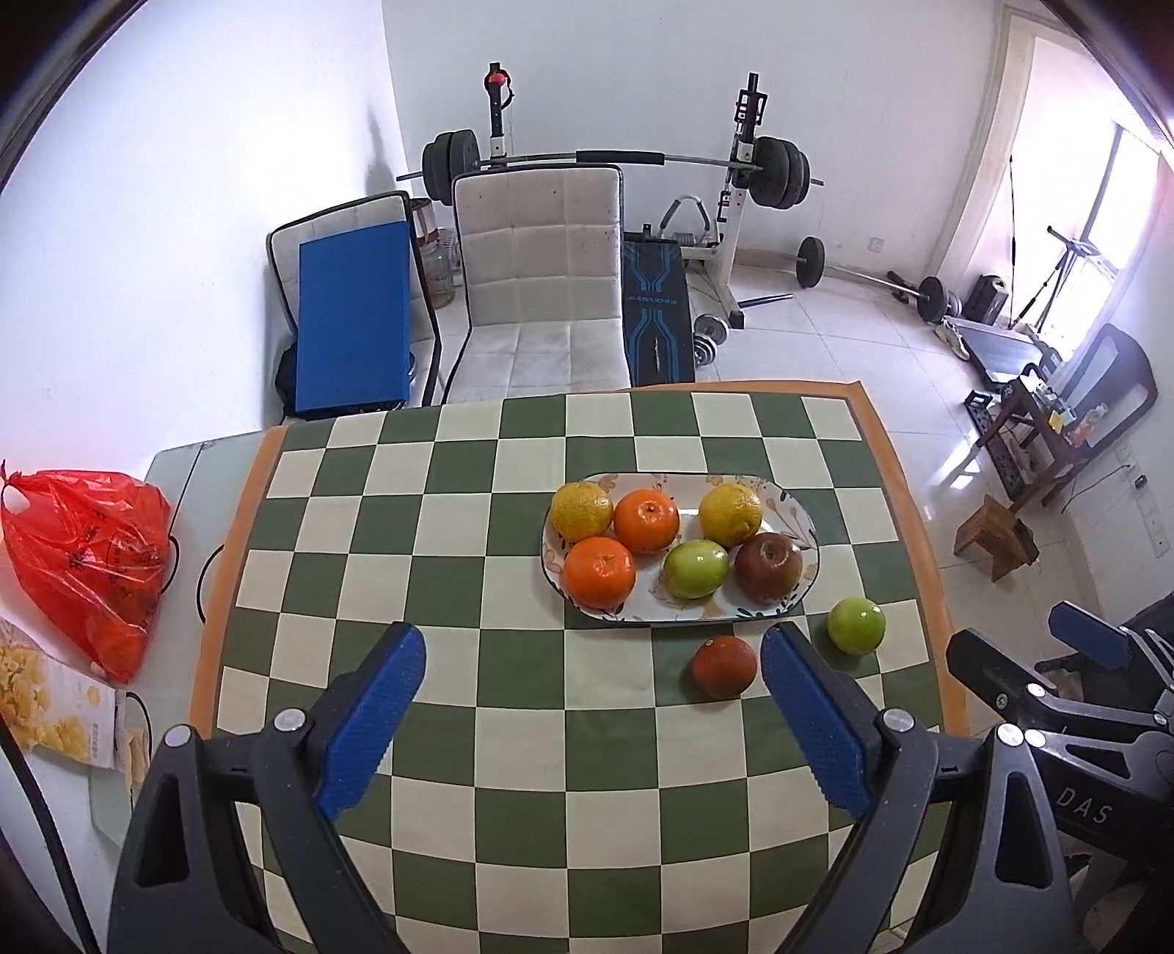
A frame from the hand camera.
narrower than 4cm, the dark orange at pixel <596, 568>? Answer: No.
would the yellow fruit at pixel <731, 508> be more than 3cm across Answer: Yes.
Measure how far the yellow fruit at pixel <731, 508> and the dark orange at pixel <596, 568> are from each other. Answer: The estimated distance from the dark orange at pixel <596, 568> to the yellow fruit at pixel <731, 508> is 13.2cm.
The yellow fruit at pixel <731, 508> — depth? Answer: The distance from the camera to the yellow fruit at pixel <731, 508> is 38.9cm.
